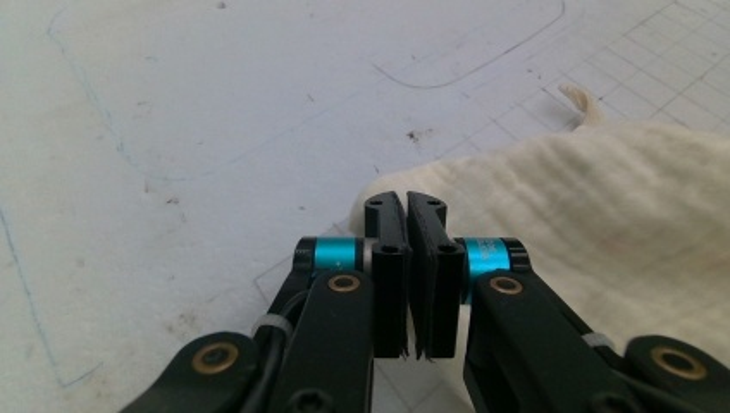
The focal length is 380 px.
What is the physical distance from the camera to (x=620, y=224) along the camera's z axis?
0.141 metres

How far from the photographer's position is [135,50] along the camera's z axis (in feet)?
0.697

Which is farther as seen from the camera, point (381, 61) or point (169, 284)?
point (381, 61)

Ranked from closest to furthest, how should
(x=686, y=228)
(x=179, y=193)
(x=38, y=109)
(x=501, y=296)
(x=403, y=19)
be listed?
(x=501, y=296)
(x=686, y=228)
(x=179, y=193)
(x=38, y=109)
(x=403, y=19)

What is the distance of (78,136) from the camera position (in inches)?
7.11

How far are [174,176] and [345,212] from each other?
81 mm

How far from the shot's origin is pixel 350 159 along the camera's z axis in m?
0.177

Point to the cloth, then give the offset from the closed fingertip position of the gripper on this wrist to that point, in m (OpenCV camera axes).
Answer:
[603,214], offset (0.083, -0.004, 0.031)

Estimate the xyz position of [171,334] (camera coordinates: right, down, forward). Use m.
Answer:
(-0.071, 0.047, 0.136)

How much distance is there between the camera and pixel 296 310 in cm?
7.3

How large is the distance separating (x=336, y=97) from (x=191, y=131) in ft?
0.244

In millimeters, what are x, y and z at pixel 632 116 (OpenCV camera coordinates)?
(140, -47, 194)

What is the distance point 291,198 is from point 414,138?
6.7 cm

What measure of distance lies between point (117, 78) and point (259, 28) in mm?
83

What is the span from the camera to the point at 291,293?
7.7 cm

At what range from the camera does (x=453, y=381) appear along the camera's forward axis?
12.8cm

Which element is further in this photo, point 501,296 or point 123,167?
point 123,167

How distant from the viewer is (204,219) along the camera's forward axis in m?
0.160
